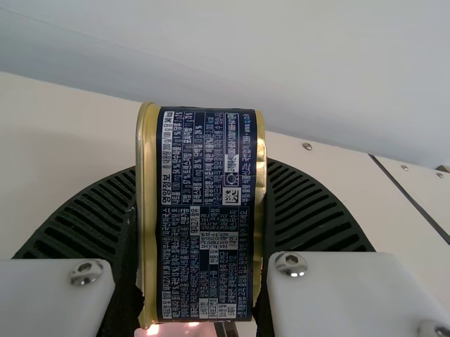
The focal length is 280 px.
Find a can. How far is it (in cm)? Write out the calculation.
Position in the image: (206, 211)
Endpoints: (200, 108), (204, 320)
Size in the image = √((204 − 200)² + (320 − 108)²) = 212 px
Actual size ≈ 8.2 cm
Distance = focal length × actual size ÷ size in the image = 280 × 8.2 ÷ 212 = 10.8 cm
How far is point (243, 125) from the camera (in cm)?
10.1
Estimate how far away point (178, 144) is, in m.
0.098
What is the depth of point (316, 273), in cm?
6.4
